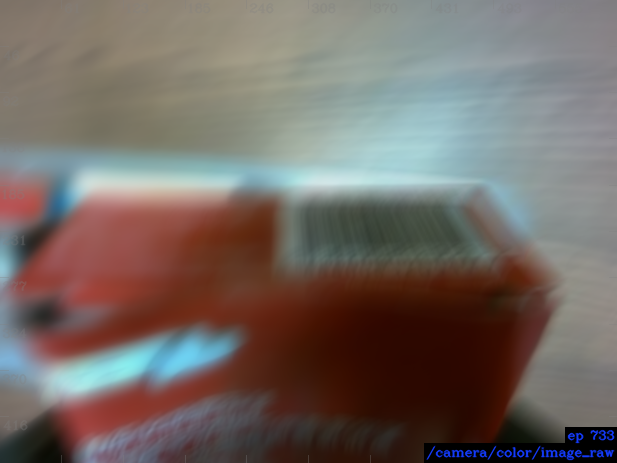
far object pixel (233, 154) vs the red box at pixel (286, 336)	pixel (233, 154)
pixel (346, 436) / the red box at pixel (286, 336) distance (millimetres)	21
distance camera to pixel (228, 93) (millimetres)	314
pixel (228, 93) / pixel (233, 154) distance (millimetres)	47
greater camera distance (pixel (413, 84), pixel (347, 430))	pixel (413, 84)
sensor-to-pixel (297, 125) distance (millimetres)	307
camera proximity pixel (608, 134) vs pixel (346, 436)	pixel (346, 436)
